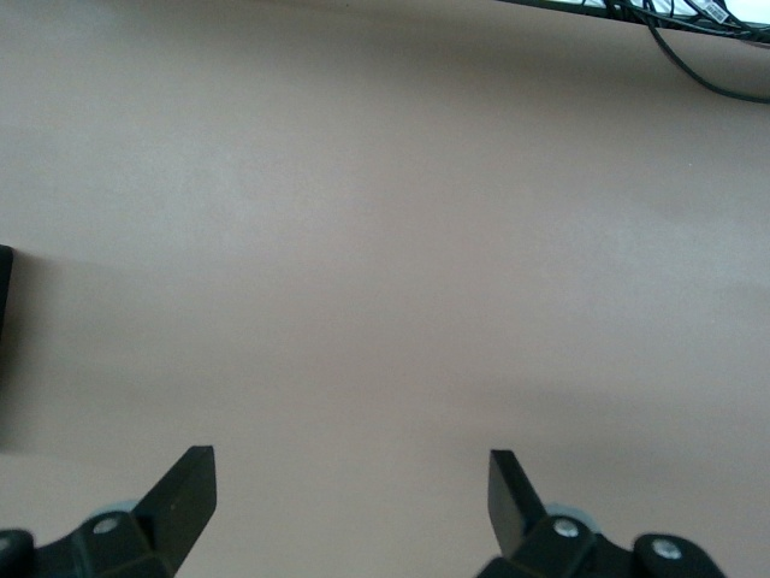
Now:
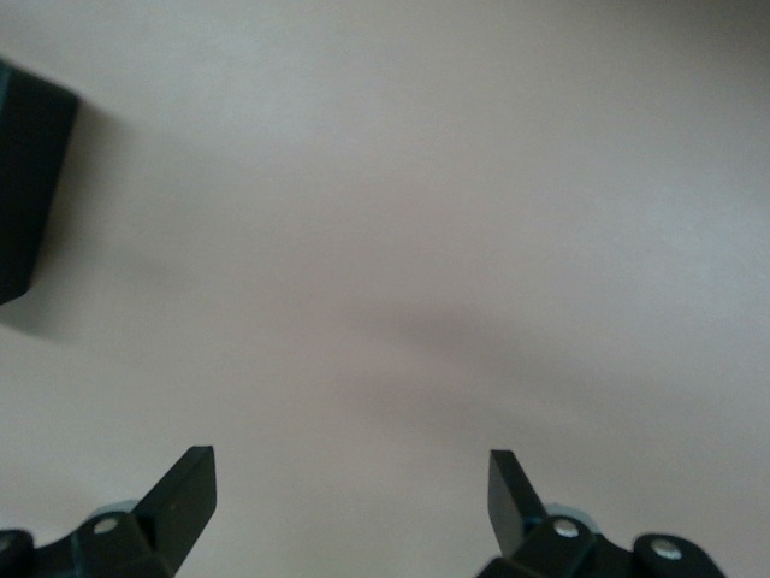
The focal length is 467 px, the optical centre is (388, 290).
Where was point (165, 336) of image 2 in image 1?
[109, 426]
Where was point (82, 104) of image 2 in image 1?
[16, 254]
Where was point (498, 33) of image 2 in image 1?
[319, 127]
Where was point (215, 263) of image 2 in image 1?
[139, 355]
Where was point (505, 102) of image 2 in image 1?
[338, 176]
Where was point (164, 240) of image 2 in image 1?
[95, 345]
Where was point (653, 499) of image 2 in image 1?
[571, 482]
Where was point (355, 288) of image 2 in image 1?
[256, 350]
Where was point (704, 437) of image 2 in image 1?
[596, 414]
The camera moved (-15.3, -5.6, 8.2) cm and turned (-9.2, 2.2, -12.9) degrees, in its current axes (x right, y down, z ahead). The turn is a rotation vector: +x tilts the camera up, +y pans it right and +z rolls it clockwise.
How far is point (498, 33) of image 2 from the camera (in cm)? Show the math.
In image 1: (319, 127)
Lens distortion: small
With the camera's turn undone = (319, 127) rotated by (9.2, -2.2, 12.9) degrees = (345, 22)
Parallax in x = 345 − 498 = -153 px
Pixels from centre = 345 − 388 = -43 px
Depth = (focal length × move right − pixels from centre × move ahead) ÷ parallax = (467 × (-15.3) − (-43) × 8.2) ÷ (-153) = (-7145.1 − (-352.6)) ÷ (-153) = -6792.5 ÷ (-153) = 44.4 cm
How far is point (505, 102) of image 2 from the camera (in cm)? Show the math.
In image 1: (338, 176)
Lens distortion: small
With the camera's turn undone = (338, 176) rotated by (9.2, -2.2, 12.9) degrees = (354, 81)
Parallax in x = 354 − 505 = -151 px
Pixels from centre = 354 − 388 = -34 px
Depth = (focal length × move right − pixels from centre × move ahead) ÷ parallax = (467 × (-15.3) − (-34) × 8.2) ÷ (-151) = (-7145.1 − (-278.8)) ÷ (-151) = -6866.3 ÷ (-151) = 45.5 cm
